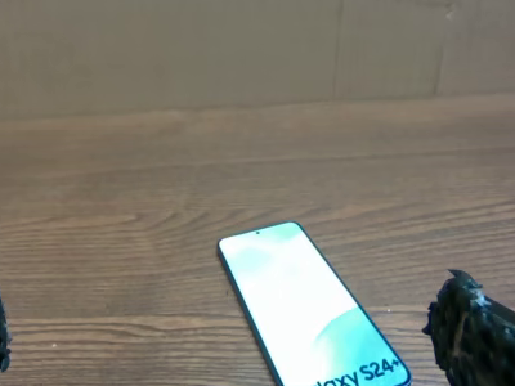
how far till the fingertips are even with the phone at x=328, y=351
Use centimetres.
10.8 centimetres.
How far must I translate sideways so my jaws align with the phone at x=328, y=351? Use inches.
2.9 inches to the right.
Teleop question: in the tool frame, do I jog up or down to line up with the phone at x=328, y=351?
Down.
